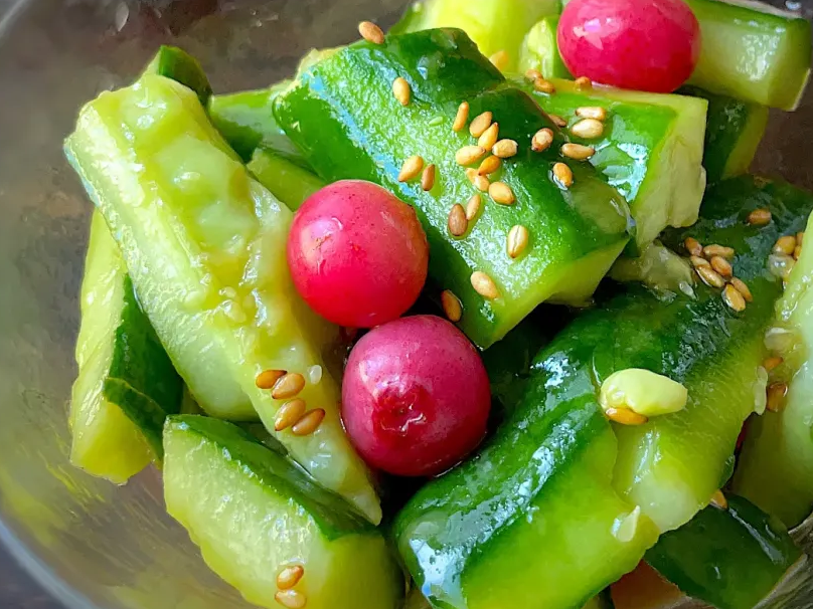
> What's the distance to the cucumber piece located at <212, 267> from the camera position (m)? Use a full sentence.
From the viewpoint of this photo, the cucumber piece located at <212, 267> is 0.19 meters away.
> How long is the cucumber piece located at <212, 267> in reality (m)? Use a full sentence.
The overall length of the cucumber piece located at <212, 267> works out to 0.05 meters.
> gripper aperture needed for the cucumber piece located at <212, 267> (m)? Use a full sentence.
Edge to edge, the cucumber piece located at <212, 267> spans 0.02 meters.
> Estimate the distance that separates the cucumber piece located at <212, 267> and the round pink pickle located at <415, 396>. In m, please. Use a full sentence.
The segment joining the cucumber piece located at <212, 267> and the round pink pickle located at <415, 396> has a length of 0.03 meters.
